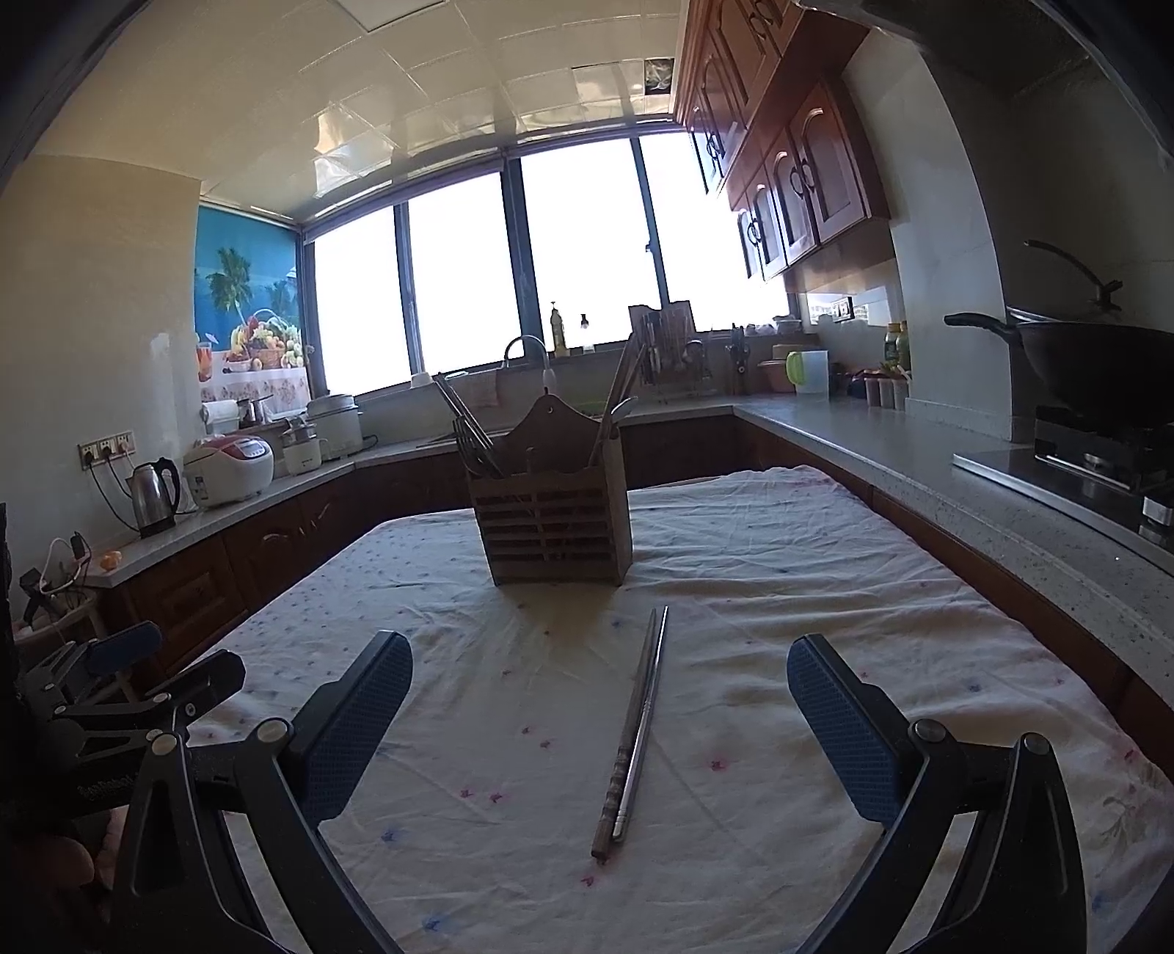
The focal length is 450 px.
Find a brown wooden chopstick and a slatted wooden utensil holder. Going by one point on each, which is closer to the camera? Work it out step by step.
Brown wooden chopstick: at (601, 842), depth ≈ 16.2 cm
Slatted wooden utensil holder: at (556, 518), depth ≈ 43.0 cm
Compare the depths: 16.2 < 43.0
Closer: brown wooden chopstick
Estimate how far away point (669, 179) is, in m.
1.838
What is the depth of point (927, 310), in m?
0.675
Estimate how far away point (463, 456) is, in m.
0.439
